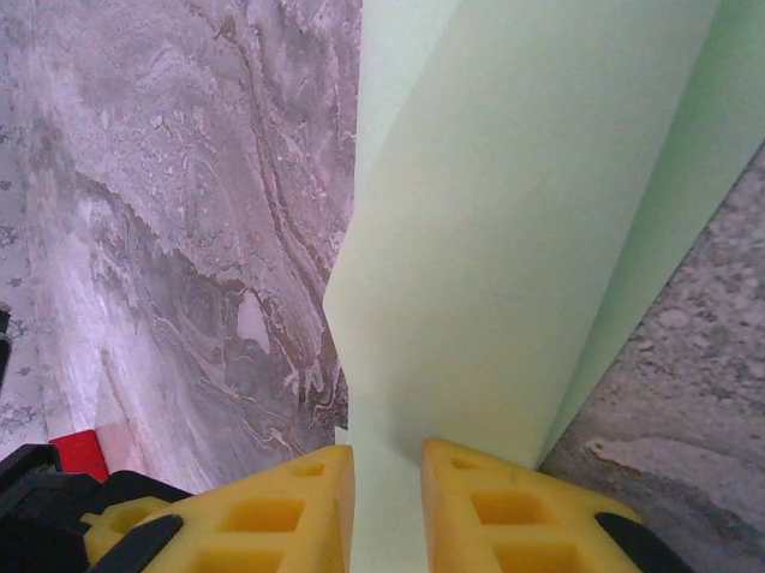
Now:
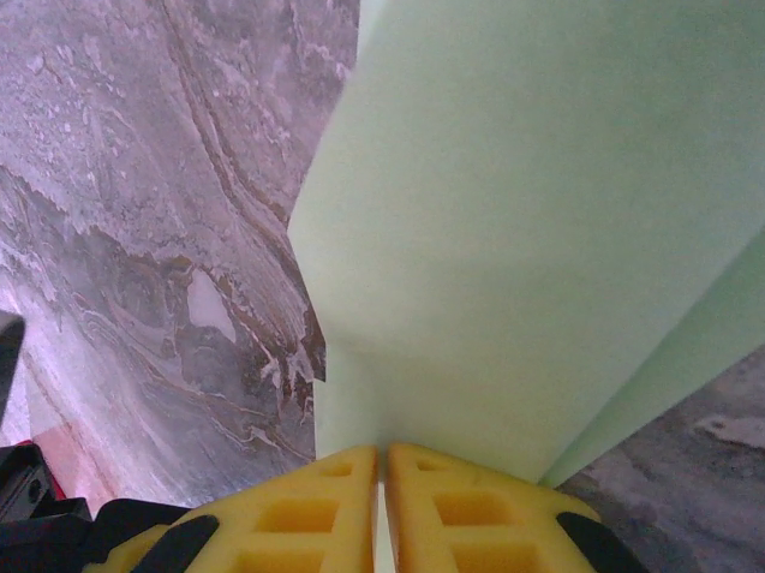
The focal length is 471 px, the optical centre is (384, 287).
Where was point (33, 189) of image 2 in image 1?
[136, 214]
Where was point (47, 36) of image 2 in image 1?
[169, 102]
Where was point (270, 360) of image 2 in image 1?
[293, 371]
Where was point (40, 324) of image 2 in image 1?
[120, 327]
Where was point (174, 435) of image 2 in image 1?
[211, 432]
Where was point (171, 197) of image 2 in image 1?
[237, 232]
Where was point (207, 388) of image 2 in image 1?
[242, 392]
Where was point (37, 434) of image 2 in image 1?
[100, 425]
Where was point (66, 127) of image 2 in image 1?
[169, 170]
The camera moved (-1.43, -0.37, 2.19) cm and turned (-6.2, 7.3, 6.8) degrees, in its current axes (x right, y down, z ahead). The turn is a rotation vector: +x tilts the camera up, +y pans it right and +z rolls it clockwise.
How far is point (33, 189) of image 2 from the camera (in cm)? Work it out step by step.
Same point in image 1: (136, 214)
Lens distortion: small
With the camera's turn undone = (136, 214) rotated by (6.2, -7.3, -6.8) degrees = (36, 190)
Shift in x = 36 - 33 = 3 px, too small to triangulate
Estimated depth ~ 18.5 cm
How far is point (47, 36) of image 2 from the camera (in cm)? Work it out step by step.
Same point in image 1: (169, 102)
Lens distortion: small
With the camera's turn undone = (169, 102) rotated by (6.2, -7.3, -6.8) degrees = (51, 58)
Shift in y = 58 - 36 = 22 px
Pixels from centre = 58 - 287 = -229 px
Depth = (focal length * move down - pixels from centre * move ahead) / shift = (471 * (-0.37) - (-229) * 2.19) / 22 = (-174.27 - (-501.51)) / 22 = 327.24 / 22 = 14.9 cm
